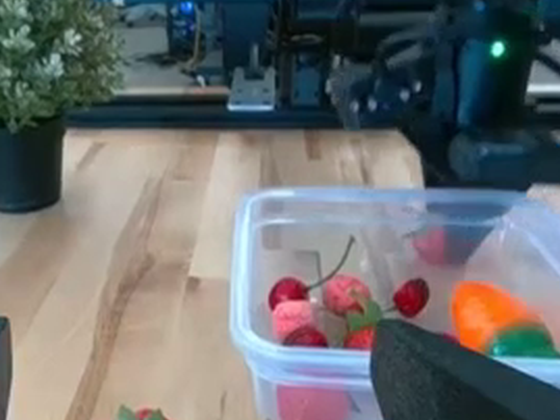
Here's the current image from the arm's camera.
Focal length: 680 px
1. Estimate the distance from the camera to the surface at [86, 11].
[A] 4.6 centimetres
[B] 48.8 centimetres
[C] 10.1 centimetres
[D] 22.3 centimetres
[B]
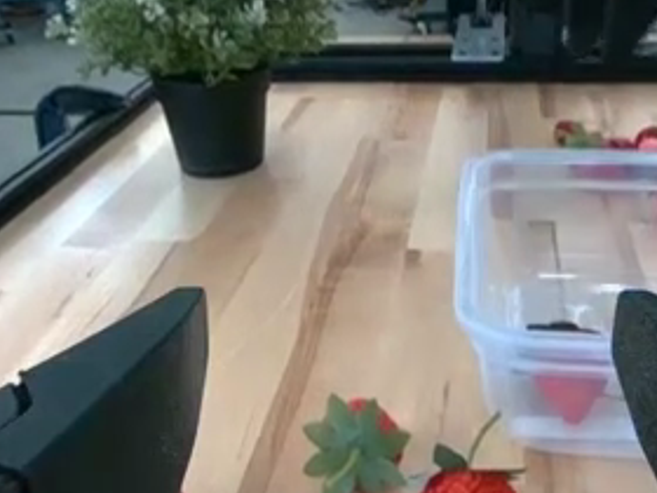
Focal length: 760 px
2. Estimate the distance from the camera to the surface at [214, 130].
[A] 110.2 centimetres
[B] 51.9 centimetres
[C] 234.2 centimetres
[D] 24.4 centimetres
[B]
